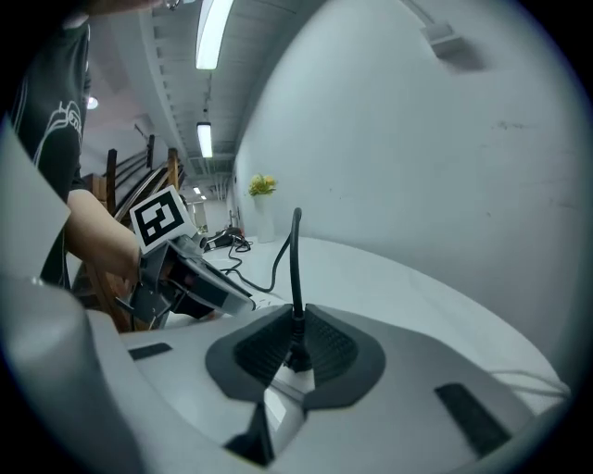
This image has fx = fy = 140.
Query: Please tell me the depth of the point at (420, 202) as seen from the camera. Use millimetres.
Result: 277 mm
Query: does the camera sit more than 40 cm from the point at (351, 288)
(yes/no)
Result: no
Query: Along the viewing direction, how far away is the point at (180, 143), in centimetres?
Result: 199.5 cm
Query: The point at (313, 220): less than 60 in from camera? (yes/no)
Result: yes
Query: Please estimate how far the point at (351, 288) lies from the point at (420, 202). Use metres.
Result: 0.275 m
